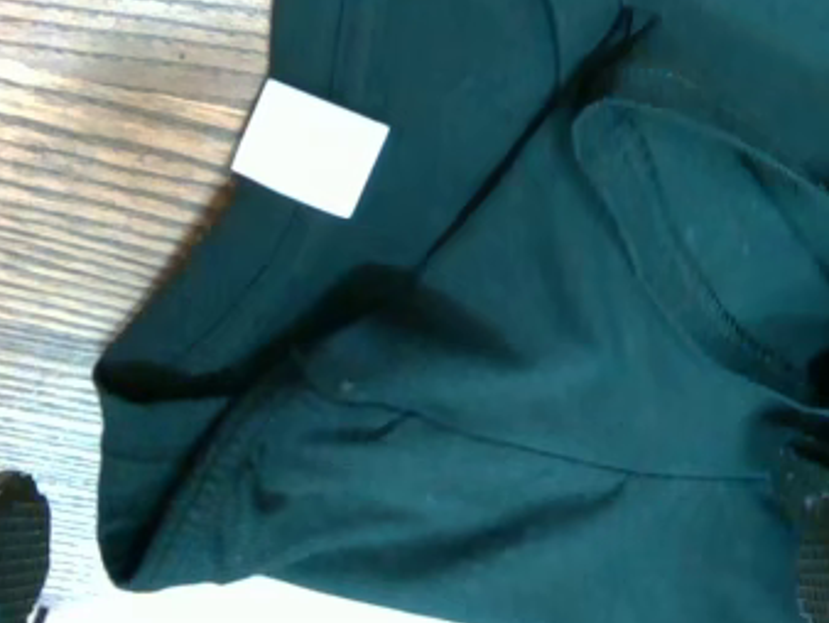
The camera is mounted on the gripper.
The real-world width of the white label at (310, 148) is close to 35 millimetres.
